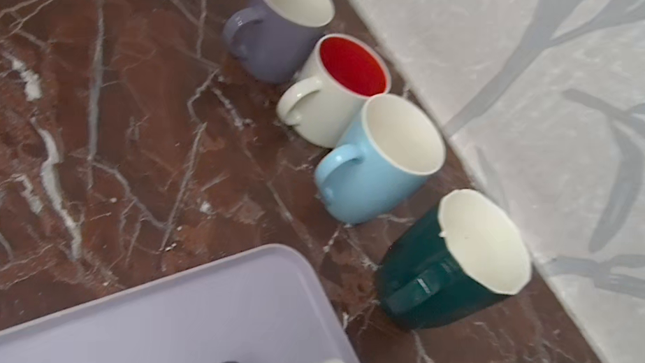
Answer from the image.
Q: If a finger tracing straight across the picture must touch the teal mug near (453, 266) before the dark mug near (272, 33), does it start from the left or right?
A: right
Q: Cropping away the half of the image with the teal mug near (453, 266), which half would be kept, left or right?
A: left
